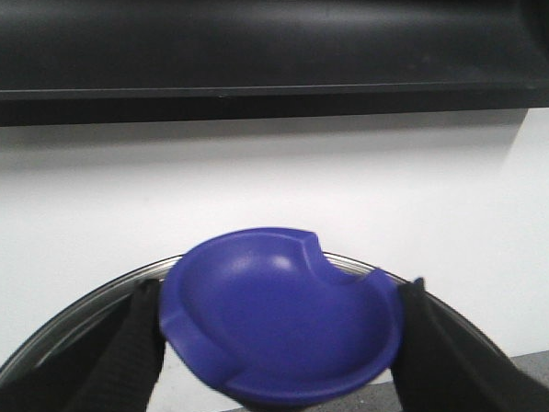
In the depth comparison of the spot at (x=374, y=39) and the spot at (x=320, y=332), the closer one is the spot at (x=320, y=332).
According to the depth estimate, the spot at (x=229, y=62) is 31 cm from the camera.
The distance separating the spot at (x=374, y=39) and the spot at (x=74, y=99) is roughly 22 cm.
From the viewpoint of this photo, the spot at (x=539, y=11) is 37 cm away.
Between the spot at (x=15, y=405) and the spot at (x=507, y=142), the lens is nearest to the spot at (x=15, y=405).
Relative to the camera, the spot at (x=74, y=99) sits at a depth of 28 cm.
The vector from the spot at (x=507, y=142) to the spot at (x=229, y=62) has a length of 29 cm.
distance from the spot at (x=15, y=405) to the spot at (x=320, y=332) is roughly 7 cm
